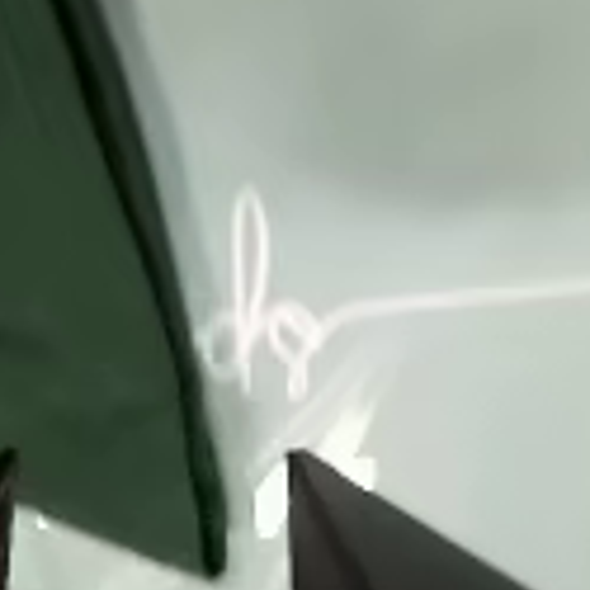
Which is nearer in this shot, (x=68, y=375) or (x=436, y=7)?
(x=436, y=7)

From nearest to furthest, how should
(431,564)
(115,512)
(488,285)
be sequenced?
(431,564) < (488,285) < (115,512)

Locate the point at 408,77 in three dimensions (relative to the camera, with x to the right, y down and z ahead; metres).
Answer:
(0.020, -0.038, 0.193)

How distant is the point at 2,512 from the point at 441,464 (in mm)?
95

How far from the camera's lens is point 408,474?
9.18 inches

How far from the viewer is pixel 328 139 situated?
20.6 cm

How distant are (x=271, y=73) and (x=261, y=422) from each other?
82 mm

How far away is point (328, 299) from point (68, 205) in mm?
65

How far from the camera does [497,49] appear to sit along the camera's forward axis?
18.4cm

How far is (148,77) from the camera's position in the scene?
0.714 ft

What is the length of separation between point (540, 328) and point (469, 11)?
0.059 meters

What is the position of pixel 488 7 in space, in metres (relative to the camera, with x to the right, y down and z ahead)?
(0.031, -0.047, 0.182)

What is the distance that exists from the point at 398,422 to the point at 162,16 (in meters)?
0.095

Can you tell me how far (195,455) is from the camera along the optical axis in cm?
26.1

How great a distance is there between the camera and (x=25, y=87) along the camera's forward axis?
0.233 m

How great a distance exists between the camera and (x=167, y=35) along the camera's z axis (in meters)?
0.211

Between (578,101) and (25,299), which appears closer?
(578,101)

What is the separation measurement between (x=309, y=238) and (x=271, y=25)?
0.141 feet

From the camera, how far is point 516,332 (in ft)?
0.679

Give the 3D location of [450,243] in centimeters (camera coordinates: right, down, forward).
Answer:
(2.8, -1.0, 20.4)

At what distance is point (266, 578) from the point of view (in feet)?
0.881

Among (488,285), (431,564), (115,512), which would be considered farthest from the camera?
(115,512)
